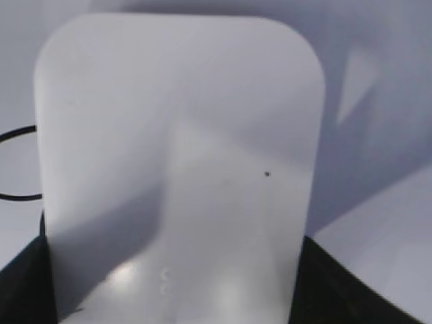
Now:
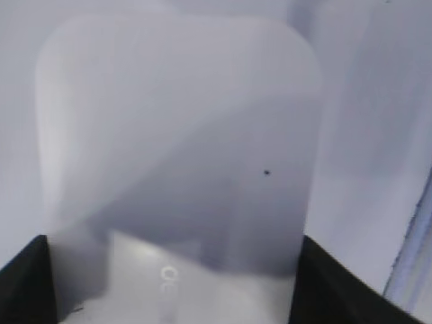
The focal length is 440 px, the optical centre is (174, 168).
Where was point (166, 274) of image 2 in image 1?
moved
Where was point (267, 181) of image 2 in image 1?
moved
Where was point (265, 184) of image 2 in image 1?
moved
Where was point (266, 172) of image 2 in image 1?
moved
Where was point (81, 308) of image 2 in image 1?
moved
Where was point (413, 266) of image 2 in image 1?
out of view
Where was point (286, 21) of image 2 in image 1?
out of view
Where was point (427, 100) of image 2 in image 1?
out of view
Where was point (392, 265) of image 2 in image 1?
out of view
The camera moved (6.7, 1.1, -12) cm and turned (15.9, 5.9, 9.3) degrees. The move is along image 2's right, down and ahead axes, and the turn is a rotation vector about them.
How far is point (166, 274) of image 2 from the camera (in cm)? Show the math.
Match in image 1: it moved, so can't triangulate
Depth ≈ 11.3 cm
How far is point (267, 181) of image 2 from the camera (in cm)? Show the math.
Match in image 1: it moved, so can't triangulate
Depth ≈ 10.3 cm
